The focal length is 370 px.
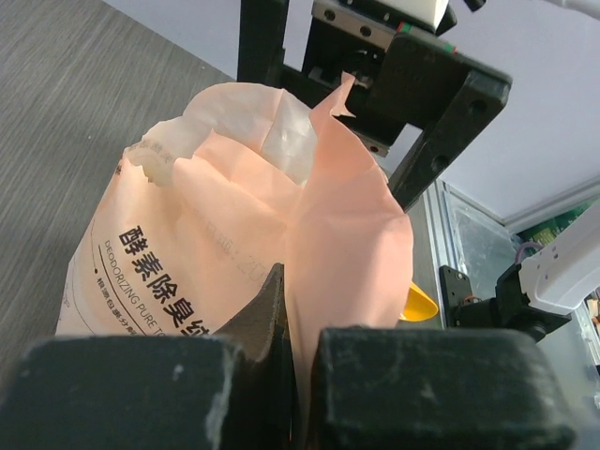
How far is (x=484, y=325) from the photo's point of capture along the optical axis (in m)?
0.508

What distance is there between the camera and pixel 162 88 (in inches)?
17.09

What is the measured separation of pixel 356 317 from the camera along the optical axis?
0.274ft

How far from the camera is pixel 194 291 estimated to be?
0.489 ft

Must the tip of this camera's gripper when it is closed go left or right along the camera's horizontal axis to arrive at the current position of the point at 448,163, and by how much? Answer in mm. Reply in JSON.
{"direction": "right", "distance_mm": 82}

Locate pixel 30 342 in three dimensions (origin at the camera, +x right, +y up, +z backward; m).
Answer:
(-0.194, -0.083, -0.260)

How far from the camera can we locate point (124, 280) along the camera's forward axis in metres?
0.156

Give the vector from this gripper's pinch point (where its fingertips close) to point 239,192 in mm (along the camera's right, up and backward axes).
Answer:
(-22, 33, -4)

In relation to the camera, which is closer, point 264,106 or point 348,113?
point 264,106

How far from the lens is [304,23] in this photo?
486 millimetres

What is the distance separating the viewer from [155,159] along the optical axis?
16.9cm

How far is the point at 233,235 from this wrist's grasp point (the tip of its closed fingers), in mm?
28

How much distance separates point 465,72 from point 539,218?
752 mm

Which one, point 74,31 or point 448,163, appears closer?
point 448,163

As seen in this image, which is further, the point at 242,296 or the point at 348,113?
the point at 348,113

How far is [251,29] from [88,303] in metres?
0.153

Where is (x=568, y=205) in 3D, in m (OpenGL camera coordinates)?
(0.549, 0.044, -0.746)

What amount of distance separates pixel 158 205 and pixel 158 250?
0.067 feet

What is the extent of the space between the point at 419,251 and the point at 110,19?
53.6 centimetres

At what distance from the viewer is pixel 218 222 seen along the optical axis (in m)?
0.151

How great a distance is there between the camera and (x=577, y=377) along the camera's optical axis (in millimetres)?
693

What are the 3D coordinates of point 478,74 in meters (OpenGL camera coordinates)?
(0.084, 0.072, -0.173)

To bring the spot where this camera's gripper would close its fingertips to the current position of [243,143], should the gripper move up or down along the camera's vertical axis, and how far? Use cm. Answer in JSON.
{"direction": "up", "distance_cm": 5.5}

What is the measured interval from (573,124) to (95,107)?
0.713 meters

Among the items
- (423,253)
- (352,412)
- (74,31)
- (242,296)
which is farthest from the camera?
(423,253)

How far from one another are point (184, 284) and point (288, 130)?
3.20 inches

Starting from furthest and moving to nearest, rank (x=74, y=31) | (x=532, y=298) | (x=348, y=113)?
(x=532, y=298)
(x=74, y=31)
(x=348, y=113)
